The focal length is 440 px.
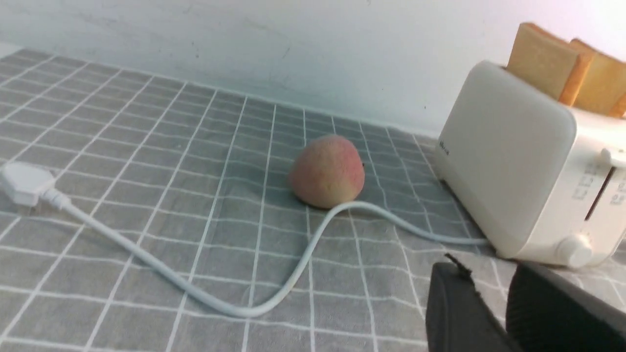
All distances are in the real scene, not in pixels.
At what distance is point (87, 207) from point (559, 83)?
0.46 metres

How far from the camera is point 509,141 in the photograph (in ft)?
1.52

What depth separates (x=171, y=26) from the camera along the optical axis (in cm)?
71.8

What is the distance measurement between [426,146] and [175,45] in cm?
44.4

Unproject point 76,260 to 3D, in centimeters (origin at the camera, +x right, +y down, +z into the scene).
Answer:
(-17.6, 5.8, 32.7)

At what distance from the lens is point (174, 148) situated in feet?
1.69

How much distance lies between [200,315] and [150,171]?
0.20 metres

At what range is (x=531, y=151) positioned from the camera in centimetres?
43.2

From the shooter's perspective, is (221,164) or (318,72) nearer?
(221,164)

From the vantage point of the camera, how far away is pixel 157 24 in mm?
716

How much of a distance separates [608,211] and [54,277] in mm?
485

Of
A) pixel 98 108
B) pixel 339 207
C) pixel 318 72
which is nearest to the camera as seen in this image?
pixel 339 207

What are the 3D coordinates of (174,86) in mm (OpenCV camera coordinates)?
(-219, -147, 687)

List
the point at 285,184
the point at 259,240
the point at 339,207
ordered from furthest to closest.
the point at 285,184 → the point at 339,207 → the point at 259,240

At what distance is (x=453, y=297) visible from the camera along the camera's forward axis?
9.2 centimetres

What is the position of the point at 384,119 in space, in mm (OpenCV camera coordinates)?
(127, -114, 814)

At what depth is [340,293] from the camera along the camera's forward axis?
370mm

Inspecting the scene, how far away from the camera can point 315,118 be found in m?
0.71

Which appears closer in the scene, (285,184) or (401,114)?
(285,184)

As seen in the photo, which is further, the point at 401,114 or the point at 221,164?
the point at 401,114

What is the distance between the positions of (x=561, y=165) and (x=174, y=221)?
35.4 centimetres

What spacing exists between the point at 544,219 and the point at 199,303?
1.063 feet

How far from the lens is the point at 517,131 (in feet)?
1.50
